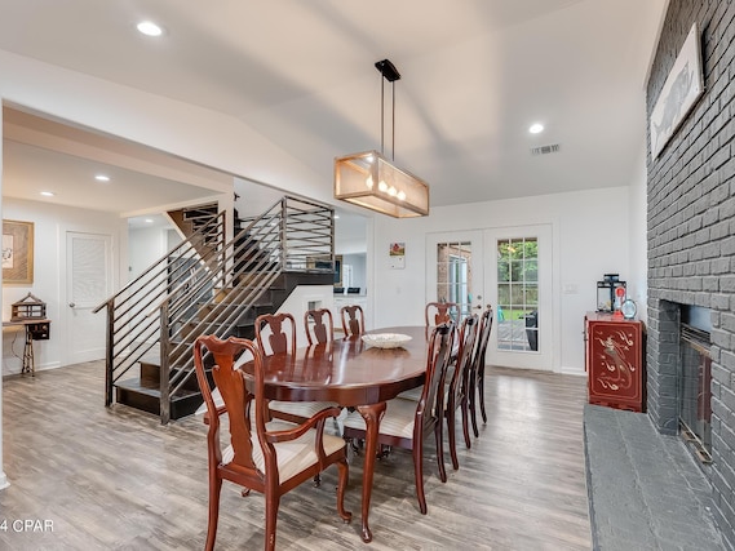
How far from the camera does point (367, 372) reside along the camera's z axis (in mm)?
2112

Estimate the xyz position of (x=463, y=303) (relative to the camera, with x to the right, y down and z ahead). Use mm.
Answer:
(1411, 417, 5764)

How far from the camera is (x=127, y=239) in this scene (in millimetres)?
6523

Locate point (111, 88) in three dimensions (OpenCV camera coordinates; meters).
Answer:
(-1.82, -1.33, 2.83)

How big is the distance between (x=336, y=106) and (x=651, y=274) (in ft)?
9.55

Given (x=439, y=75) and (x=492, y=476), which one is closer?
(x=492, y=476)

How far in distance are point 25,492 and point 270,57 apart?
3.10m

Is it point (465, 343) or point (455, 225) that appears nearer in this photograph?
point (465, 343)

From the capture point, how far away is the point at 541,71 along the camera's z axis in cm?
290

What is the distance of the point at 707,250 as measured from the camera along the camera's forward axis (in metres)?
1.71

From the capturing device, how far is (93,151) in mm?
3716

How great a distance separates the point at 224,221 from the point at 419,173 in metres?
2.57

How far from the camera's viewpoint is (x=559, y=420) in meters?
3.33

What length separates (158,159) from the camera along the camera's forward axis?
13.9ft

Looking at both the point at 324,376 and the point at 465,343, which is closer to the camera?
the point at 324,376

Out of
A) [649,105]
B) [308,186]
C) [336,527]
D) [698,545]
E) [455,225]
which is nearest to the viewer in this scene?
[698,545]

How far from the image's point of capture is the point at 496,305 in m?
5.54

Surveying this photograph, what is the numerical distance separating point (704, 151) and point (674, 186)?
1.90 ft

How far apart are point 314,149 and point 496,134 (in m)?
1.96

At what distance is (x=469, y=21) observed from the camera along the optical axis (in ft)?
8.03

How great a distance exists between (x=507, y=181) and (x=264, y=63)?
3.24 metres

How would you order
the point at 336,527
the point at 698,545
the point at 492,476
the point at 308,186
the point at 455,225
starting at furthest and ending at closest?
the point at 455,225
the point at 308,186
the point at 492,476
the point at 336,527
the point at 698,545

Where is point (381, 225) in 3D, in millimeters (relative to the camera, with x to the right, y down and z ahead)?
(237, -825, 6427)
